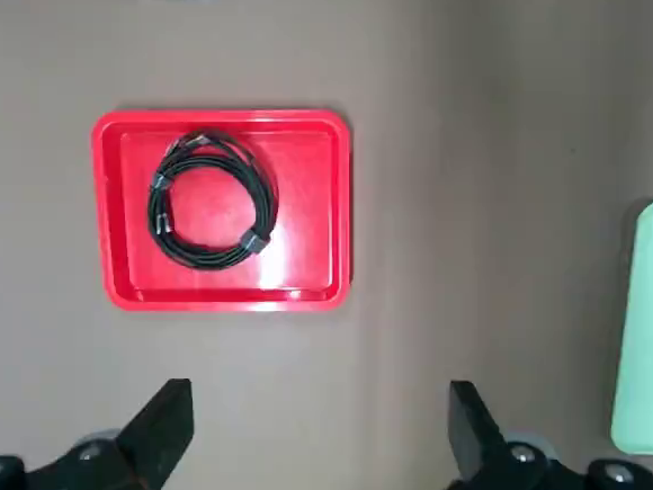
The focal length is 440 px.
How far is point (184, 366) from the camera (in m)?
0.636
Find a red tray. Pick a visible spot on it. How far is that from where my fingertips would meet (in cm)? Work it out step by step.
Where the fingertips would meet: pixel (324, 386), depth ~ 15.6 cm
Red tray: pixel (302, 272), depth ~ 61.6 cm
Forward = object depth - fingertip depth = 61.6 - 15.6 = 46.0 cm
Right of the fingertips ~ -5.5 cm
Down from the fingertips ~ -1.3 cm
Straight-line distance = sqrt(forward**2 + right**2 + down**2) = sqrt(46.0**2 + (-5.5)**2 + (-1.3)**2) = 46.3 cm
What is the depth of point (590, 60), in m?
0.574
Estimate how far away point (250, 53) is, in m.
0.572
